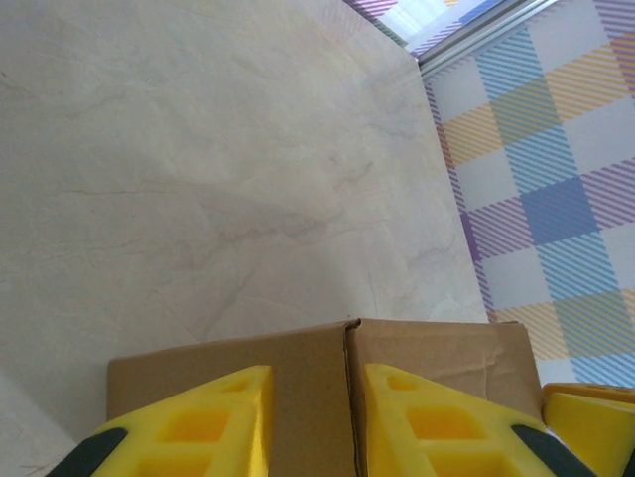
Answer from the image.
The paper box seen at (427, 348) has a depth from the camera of 129mm.
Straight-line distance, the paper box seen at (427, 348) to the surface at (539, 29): 713mm.
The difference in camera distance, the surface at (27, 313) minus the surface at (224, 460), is 119mm.
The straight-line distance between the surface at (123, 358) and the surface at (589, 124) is 685mm.
